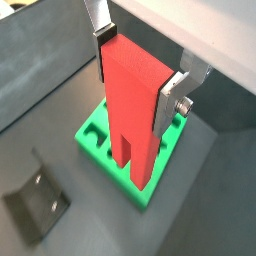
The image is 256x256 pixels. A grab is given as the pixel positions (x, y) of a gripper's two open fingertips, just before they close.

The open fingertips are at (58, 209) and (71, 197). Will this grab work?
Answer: No

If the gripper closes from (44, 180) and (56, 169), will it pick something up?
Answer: Yes

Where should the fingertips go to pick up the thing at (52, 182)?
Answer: [[46, 184], [57, 172]]

